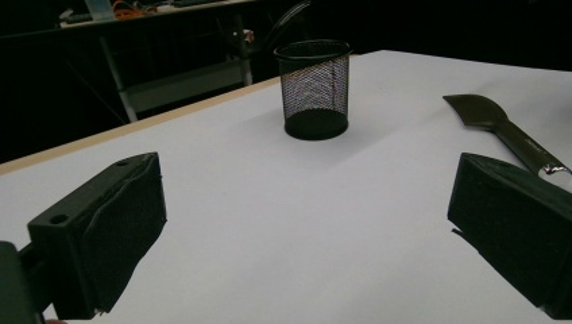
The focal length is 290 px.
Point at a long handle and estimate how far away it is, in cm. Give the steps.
Pixel: (541, 162)
Edges: (524, 162), (539, 144)
Span in pixels = √((539 - 524)² + (162 - 144)²) = 23 px
True span ≈ 2.0 cm
Depth = focal length × true span / span in pixels = 290 × 2.0 / 23 = 25.2 cm
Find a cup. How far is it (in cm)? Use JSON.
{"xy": [312, 60], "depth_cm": 30.1}
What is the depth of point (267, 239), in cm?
22.8
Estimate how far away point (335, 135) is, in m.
0.359
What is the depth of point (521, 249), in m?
0.069
